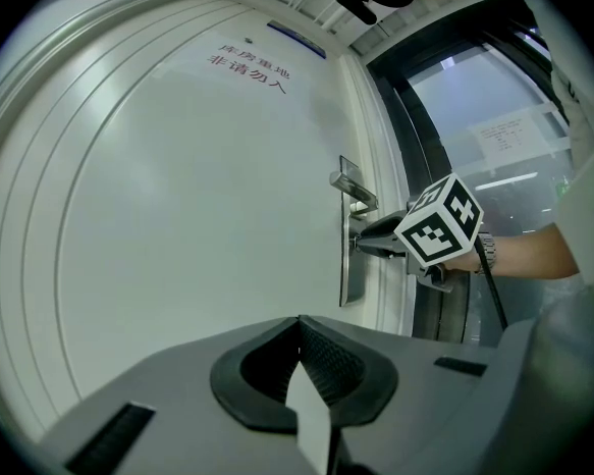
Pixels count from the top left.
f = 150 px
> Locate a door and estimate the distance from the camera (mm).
172,217, 150 millimetres
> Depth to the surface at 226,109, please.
197 millimetres
